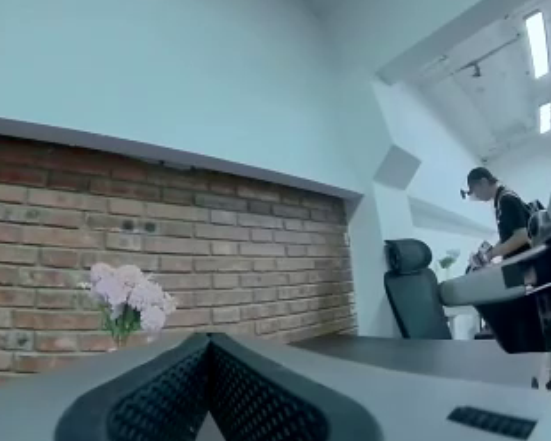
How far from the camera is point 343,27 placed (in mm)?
1661

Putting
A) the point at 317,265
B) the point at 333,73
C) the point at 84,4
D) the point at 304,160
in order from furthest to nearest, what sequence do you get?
the point at 333,73 → the point at 317,265 → the point at 304,160 → the point at 84,4

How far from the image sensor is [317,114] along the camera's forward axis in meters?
1.35

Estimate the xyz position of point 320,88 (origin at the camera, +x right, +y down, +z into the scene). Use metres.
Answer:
(0.284, -0.748, 1.463)

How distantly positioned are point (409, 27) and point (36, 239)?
2.06 m

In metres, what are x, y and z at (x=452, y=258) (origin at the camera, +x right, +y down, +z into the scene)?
(1.565, 0.345, 2.285)

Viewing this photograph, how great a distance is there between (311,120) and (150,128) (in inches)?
32.95

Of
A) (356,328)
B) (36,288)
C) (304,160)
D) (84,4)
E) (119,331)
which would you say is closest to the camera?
(119,331)

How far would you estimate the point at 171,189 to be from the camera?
0.87 metres

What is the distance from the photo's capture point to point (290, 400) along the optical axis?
6.9cm

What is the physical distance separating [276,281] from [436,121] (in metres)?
3.29

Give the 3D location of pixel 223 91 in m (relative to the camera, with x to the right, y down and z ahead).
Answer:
(-0.187, -0.502, 0.958)

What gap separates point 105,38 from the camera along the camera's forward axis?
0.67m

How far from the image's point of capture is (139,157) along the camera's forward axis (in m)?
0.81

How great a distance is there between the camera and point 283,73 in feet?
4.13

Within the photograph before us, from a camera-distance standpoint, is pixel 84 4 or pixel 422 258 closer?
pixel 84 4

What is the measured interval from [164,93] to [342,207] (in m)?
1.10

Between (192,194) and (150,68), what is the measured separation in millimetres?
480

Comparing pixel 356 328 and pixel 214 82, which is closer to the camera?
pixel 214 82

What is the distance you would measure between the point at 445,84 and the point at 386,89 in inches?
91.67

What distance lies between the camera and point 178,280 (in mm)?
823

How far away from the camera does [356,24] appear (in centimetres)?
159.6

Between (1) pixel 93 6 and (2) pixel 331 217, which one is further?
(2) pixel 331 217
